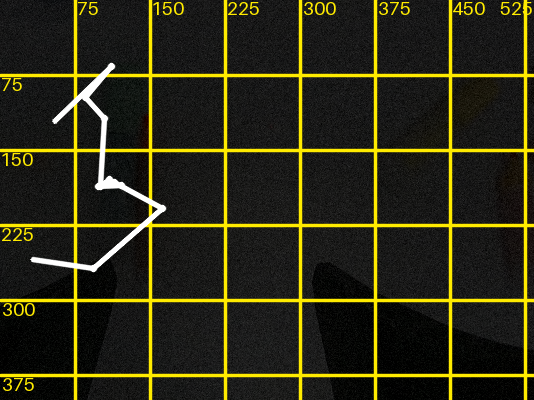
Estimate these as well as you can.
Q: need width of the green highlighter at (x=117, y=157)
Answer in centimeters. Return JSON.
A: {"result_cm": 2.6}
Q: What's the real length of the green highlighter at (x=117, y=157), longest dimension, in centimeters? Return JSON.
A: {"result_cm": 12.0}
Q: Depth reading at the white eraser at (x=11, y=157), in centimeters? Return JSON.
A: {"result_cm": 24.3}
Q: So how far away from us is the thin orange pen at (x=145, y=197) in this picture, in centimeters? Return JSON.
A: {"result_cm": 24.9}
